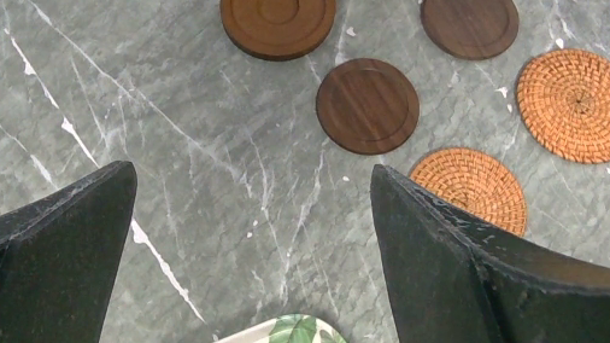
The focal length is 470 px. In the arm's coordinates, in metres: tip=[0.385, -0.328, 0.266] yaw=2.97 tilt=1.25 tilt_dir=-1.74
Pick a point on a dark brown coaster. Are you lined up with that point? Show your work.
Dark brown coaster: pixel (365, 98)
Spot straight below the gripper: (280, 257)
Offset right in the image ≈ 0.075 m
Offset up in the image ≈ 0.135 m
Image right, in the arm's axes = (cos(yaw), sin(yaw)) = (cos(2.97), sin(2.97)) = (-0.985, 0.171)
Image up, in the arm's axes = (-sin(yaw), cos(yaw)) = (-0.171, -0.985)
Move = offset right · image right + offset up · image up = 0.075 · (-0.985, 0.171) + 0.135 · (-0.171, -0.985) = (-0.097, -0.120) m
New position = tip + move = (0.385, -0.328) + (-0.097, -0.120) = (0.288, -0.448) m
Distance to move = √((-0.097)² + (-0.120)²) = 0.154 m
Lined up (within 0.02 m)? 0.154 ≥ 0.02, so no
